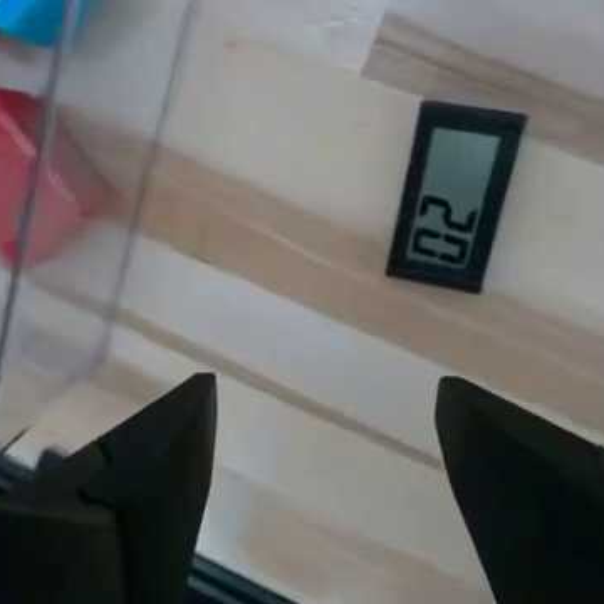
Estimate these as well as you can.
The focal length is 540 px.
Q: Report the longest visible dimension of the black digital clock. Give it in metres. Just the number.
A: 0.063
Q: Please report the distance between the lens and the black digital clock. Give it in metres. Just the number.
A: 0.189
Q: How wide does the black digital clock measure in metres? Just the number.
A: 0.035
